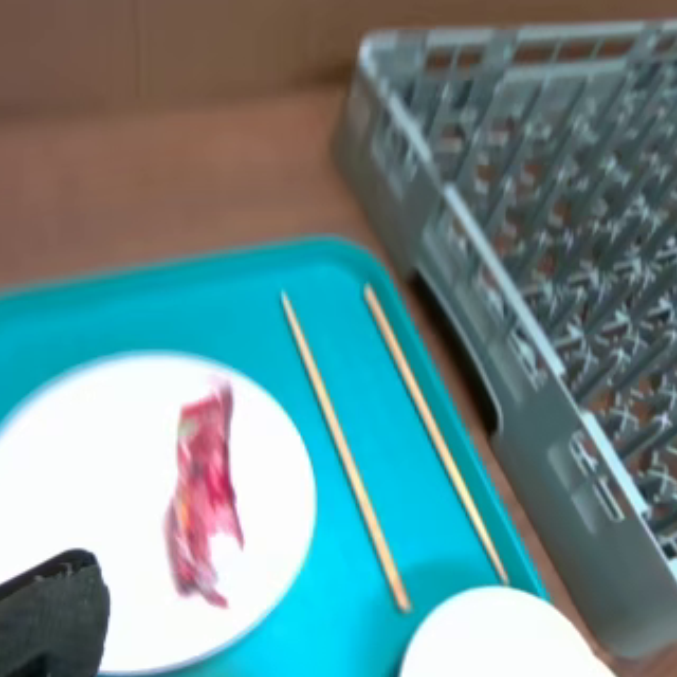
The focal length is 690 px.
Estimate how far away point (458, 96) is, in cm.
63.2
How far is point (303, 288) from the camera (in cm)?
52.5
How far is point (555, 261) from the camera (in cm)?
60.5
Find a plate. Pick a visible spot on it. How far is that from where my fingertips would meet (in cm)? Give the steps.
Where the fingertips would meet: pixel (430, 588), depth ≈ 9.5 cm
Plate: pixel (132, 500), depth ≈ 40.6 cm
Forward = object depth − fingertip depth = 40.6 − 9.5 = 31.1 cm
Right of the fingertips ≈ -18.0 cm
Down from the fingertips ≈ 5.8 cm
Distance = √(forward² + right² + down²) = √(31.1² + (-18.0)² + 5.8²) = 36.4 cm
